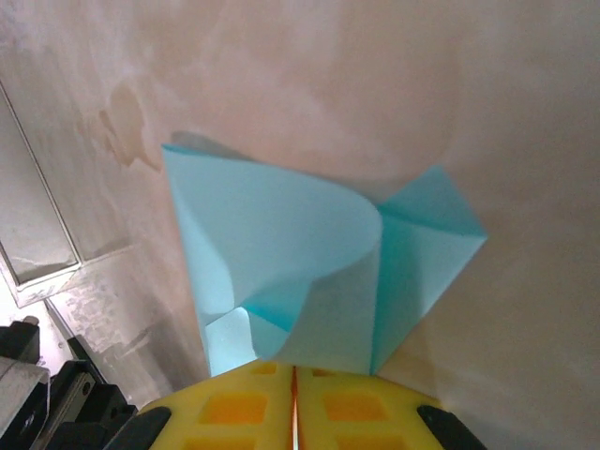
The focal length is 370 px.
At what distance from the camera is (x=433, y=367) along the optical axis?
0.064m

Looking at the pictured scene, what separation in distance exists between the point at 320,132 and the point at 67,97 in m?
0.149

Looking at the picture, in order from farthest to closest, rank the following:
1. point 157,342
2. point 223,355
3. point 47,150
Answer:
1. point 47,150
2. point 157,342
3. point 223,355

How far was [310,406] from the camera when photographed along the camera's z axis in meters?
0.064

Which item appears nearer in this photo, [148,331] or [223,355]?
[223,355]

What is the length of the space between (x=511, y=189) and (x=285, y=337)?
6.0cm

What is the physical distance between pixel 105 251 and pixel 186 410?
0.553 feet

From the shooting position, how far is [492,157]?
0.045 meters

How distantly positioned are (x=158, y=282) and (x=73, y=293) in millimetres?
258

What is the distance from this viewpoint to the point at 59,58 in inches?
5.96

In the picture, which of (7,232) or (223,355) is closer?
(223,355)

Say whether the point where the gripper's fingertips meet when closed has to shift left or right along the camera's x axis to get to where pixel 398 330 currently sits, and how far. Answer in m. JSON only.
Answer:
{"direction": "right", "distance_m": 0.017}

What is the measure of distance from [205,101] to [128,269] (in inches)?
4.94

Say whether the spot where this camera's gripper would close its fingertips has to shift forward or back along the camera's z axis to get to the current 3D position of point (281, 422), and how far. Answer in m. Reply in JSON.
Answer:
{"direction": "back", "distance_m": 0.034}

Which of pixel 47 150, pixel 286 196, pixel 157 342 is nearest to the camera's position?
pixel 286 196

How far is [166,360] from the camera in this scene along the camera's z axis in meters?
0.191

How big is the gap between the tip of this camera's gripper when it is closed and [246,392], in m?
0.026

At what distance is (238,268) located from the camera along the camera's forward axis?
0.312ft

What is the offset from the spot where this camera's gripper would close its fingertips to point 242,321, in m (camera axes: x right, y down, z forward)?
(-0.017, -0.009, 0.011)

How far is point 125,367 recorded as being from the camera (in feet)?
0.932

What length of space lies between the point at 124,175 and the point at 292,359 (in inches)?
4.07

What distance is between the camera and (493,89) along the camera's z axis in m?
0.043

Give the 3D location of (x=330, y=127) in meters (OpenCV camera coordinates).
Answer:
(0.005, -0.017, 0.062)

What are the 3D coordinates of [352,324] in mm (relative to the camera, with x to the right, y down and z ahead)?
(10, 19, 73)

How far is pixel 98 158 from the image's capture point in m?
0.158

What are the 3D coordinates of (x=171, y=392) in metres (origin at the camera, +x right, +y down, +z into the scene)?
(-0.073, 0.092, 0.207)

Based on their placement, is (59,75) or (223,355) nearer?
(223,355)
